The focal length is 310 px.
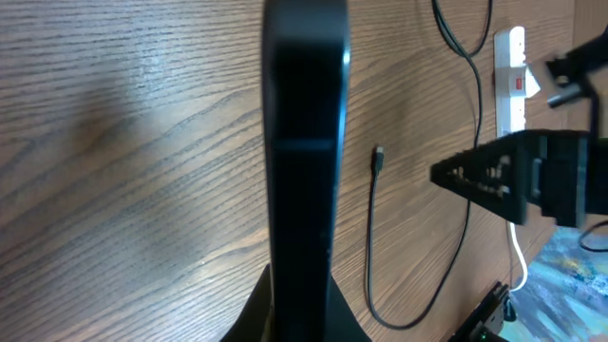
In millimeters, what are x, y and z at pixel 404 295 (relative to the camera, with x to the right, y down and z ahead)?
(140, 175, 434)

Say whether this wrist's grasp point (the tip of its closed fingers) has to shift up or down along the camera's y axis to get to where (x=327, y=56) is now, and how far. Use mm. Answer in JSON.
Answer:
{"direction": "up", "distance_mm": 48}

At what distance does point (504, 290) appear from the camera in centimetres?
62.9

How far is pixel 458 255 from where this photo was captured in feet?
1.682

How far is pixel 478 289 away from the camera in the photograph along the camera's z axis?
582 millimetres

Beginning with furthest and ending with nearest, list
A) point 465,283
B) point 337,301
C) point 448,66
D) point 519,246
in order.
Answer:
point 519,246
point 465,283
point 448,66
point 337,301

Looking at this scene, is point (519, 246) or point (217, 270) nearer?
point (217, 270)

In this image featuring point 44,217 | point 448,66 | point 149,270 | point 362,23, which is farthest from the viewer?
point 448,66

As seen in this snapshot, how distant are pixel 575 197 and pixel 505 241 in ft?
1.633

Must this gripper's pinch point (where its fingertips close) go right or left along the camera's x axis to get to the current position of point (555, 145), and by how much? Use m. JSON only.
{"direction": "right", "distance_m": 0.177}

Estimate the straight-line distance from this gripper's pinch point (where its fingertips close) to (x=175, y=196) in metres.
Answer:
0.167

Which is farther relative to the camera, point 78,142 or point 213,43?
point 213,43

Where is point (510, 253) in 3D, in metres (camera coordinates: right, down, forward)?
(0.442, 0.175, 0.658)

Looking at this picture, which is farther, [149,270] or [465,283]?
[465,283]

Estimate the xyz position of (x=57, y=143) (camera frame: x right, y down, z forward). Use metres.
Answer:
(-0.150, -0.017, 0.186)

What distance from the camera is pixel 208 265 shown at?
0.253 meters

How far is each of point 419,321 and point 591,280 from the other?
29.68 inches

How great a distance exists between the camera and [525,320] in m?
1.047

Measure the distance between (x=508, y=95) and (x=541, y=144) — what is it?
1.134 ft

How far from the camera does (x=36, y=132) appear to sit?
0.179 meters

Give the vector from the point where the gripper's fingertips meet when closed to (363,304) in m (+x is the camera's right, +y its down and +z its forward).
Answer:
(0.073, 0.131, 0.287)

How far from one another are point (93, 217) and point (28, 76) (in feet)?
0.296

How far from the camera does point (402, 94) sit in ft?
1.214

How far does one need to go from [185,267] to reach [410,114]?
1.002ft

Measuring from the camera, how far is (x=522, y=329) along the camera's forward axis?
106.2cm

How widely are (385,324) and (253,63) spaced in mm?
369

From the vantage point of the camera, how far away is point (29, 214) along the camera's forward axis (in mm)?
182
